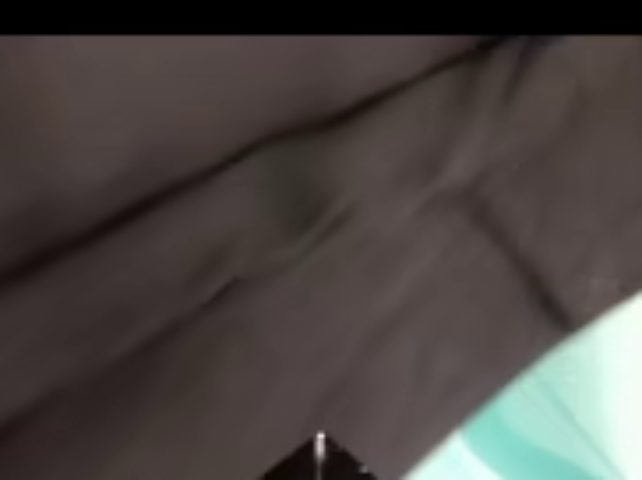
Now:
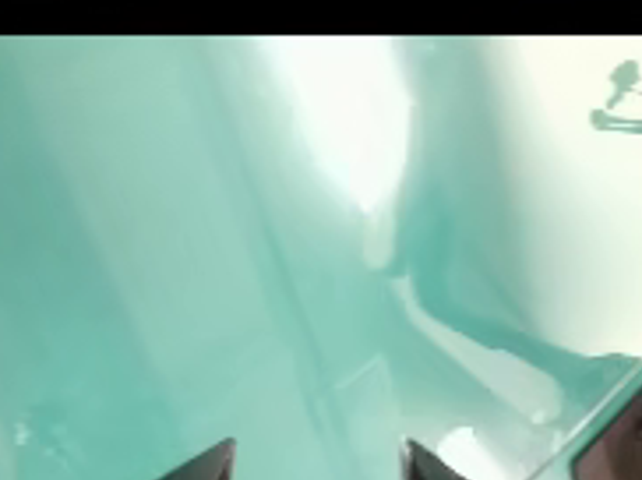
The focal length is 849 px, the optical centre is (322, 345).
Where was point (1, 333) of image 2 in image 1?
out of view
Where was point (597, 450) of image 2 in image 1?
out of view
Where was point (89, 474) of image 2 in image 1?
out of view
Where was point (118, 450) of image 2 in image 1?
out of view
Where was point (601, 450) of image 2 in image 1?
out of view
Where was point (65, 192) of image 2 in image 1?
out of view
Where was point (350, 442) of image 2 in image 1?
out of view
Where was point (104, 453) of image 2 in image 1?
out of view
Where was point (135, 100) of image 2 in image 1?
out of view
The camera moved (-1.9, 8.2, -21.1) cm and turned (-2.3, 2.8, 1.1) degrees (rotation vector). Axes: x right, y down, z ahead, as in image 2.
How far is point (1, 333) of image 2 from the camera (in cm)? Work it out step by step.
Same point in image 1: out of view, so can't triangulate
Estimated depth: about 35.4 cm
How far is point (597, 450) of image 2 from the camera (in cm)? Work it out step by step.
Same point in image 1: out of view, so can't triangulate
Estimated depth: about 66.6 cm
